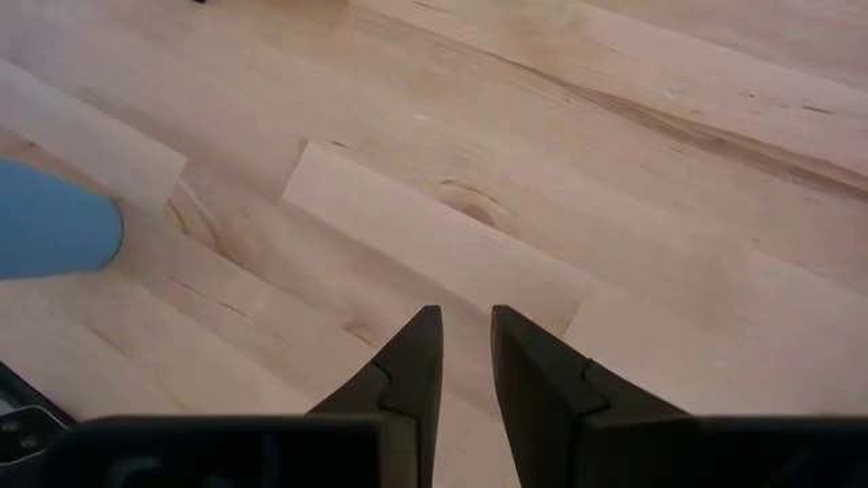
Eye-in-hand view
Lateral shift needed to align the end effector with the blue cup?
Left: 0.234 metres
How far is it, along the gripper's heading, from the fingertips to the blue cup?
Approximately 0.154 metres
